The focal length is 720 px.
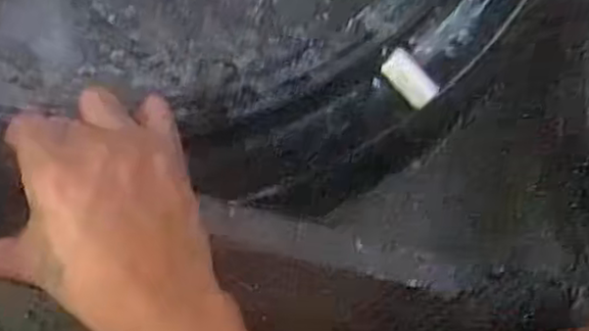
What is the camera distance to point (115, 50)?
2.108 ft

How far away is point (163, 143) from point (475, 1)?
20.4cm

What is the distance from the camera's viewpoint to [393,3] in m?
0.436

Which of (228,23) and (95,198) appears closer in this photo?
(95,198)

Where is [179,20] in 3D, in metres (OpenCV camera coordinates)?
(-0.104, -0.132, 0.653)

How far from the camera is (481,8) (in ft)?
1.422

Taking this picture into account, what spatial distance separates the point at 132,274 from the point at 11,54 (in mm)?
384

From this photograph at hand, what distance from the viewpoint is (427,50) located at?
0.414 m

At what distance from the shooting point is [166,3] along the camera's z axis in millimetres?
655

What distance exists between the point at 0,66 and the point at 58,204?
355mm

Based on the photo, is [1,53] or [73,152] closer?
[73,152]

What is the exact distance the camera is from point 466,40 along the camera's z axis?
16.73 inches

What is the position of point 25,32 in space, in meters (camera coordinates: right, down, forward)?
(-0.239, -0.118, 0.635)

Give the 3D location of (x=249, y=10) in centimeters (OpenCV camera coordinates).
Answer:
(-4.2, -14.2, 66.4)

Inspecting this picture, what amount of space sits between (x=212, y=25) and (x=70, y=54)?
0.130 m

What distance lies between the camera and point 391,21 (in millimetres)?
428

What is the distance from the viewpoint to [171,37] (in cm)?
65.0

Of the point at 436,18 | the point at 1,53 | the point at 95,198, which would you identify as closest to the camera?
the point at 95,198

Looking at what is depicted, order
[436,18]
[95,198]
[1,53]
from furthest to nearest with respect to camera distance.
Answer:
1. [1,53]
2. [436,18]
3. [95,198]

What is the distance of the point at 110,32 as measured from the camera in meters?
0.644

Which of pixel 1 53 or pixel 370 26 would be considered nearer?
pixel 370 26

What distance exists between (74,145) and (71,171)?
0.063ft

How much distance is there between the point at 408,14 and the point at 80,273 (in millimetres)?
239
